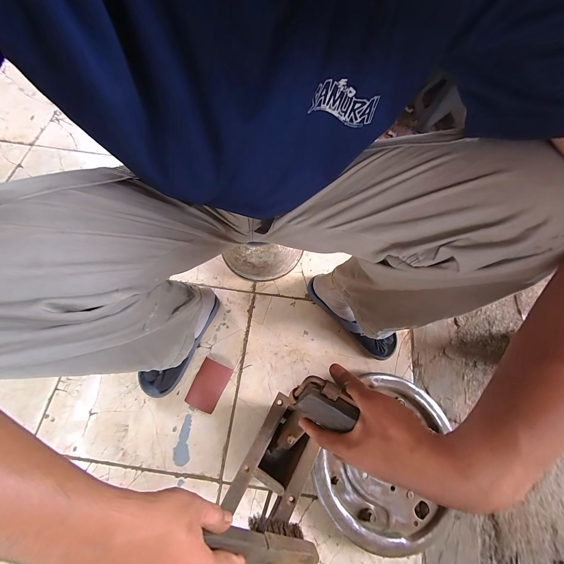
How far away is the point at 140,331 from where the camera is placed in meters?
0.309

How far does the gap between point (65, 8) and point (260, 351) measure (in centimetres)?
54.7

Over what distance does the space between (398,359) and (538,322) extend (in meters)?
0.436

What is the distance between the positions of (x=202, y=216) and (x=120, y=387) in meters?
0.447

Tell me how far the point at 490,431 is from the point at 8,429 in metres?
0.318

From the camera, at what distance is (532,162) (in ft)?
0.558

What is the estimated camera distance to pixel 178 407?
522mm

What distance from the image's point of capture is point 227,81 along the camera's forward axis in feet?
0.667

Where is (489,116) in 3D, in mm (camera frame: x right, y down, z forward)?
(168, -134, 192)

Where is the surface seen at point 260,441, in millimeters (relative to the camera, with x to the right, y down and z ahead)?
(-35, 260, 386)

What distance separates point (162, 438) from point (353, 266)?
20.69 inches

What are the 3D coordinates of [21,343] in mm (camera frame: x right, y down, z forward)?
(-212, 50, 193)

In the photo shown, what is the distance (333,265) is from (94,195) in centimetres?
53.2

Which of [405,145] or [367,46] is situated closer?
[367,46]

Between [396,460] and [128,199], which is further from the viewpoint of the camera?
[128,199]

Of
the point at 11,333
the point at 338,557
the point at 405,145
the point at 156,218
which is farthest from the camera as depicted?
the point at 338,557

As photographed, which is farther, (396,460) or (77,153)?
(77,153)

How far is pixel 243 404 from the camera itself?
0.529 m

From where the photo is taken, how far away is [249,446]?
0.499 metres

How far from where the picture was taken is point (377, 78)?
187 millimetres

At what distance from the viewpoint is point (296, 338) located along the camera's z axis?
1.918 ft

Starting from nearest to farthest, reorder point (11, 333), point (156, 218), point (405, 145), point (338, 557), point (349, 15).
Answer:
1. point (349, 15)
2. point (11, 333)
3. point (405, 145)
4. point (156, 218)
5. point (338, 557)

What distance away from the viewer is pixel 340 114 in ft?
0.724
